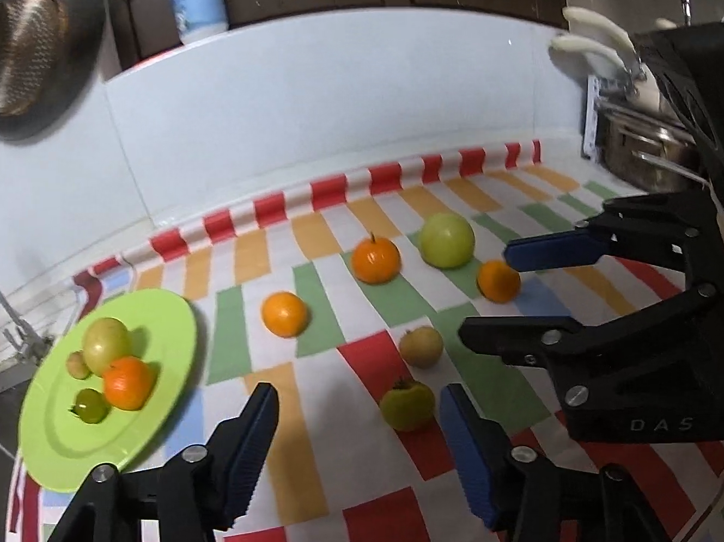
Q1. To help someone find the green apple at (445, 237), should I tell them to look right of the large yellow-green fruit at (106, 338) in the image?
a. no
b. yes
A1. b. yes

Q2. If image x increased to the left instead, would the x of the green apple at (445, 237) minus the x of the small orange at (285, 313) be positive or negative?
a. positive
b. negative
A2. b. negative

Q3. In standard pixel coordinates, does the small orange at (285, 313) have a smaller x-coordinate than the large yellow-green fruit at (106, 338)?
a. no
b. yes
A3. a. no

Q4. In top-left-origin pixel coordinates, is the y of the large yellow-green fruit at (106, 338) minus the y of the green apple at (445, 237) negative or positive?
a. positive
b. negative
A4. a. positive

